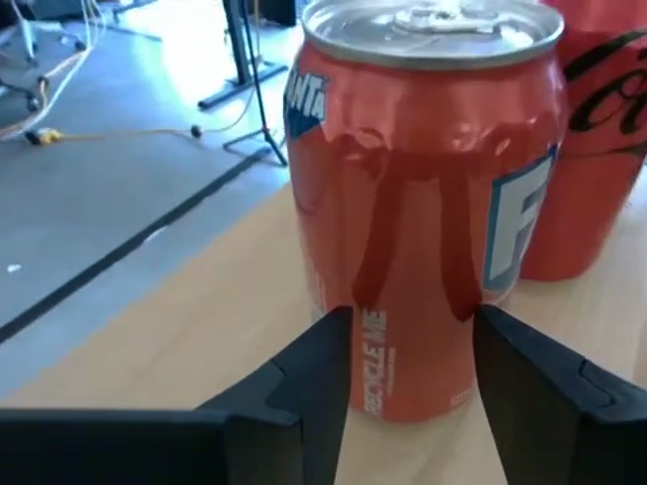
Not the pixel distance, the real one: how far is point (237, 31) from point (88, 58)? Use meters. About 1.294 m
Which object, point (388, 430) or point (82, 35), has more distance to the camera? Point (82, 35)
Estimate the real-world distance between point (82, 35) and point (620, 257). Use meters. About 4.264 m
